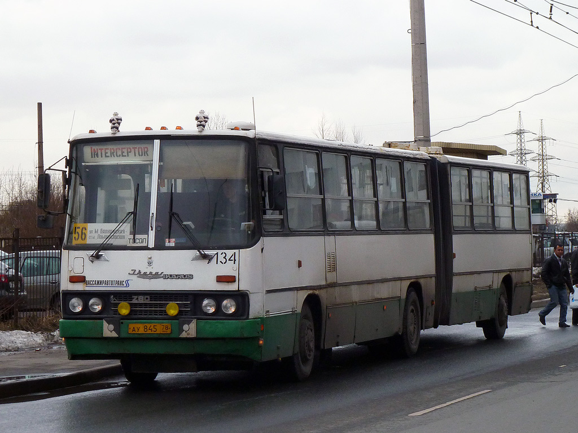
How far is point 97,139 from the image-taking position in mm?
10555

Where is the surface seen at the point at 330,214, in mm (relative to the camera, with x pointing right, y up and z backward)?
(541, 26, -11914)

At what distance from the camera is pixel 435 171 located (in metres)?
15.3

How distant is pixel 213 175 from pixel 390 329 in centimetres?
460

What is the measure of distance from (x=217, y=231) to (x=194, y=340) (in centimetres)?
120

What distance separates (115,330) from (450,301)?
277 inches

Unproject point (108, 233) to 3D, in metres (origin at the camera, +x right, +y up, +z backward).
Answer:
(-2.02, -0.19, -10.23)

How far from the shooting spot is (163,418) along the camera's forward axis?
348 inches

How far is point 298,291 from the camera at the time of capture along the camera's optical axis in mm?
10938

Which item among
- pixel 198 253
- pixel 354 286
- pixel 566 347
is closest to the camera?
pixel 198 253

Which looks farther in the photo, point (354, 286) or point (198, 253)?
point (354, 286)

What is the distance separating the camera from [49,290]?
54.0 ft

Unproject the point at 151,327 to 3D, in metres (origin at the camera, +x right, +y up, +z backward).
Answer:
(-1.49, -1.20, -9.88)

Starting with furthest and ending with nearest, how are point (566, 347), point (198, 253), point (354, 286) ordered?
1. point (566, 347)
2. point (354, 286)
3. point (198, 253)

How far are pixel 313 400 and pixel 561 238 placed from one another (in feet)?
96.1

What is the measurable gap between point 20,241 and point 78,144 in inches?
227

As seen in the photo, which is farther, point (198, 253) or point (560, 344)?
point (560, 344)

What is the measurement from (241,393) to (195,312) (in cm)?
126

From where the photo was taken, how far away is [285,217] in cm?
1078

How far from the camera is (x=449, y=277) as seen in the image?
50.4 ft

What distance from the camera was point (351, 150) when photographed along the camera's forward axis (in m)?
12.7

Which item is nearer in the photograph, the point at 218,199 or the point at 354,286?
the point at 218,199

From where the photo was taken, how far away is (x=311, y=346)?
11.3 meters
